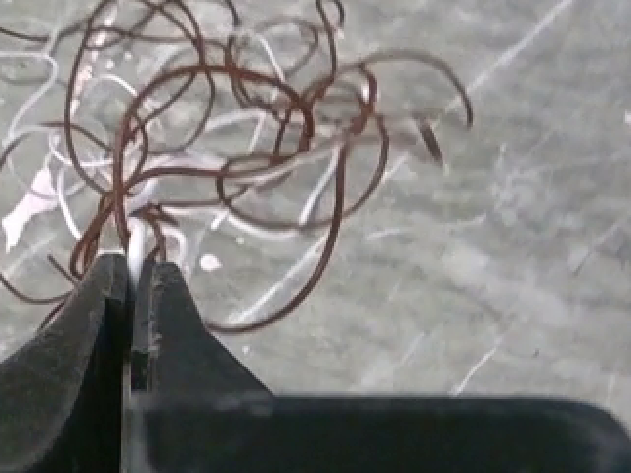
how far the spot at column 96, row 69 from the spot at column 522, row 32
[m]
0.177 m

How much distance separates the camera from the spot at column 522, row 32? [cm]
35.0 cm

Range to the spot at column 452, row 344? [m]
0.342 m

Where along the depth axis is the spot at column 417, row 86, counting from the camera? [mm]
350 mm

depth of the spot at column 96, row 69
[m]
0.358 m

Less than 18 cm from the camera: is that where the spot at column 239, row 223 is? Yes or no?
no

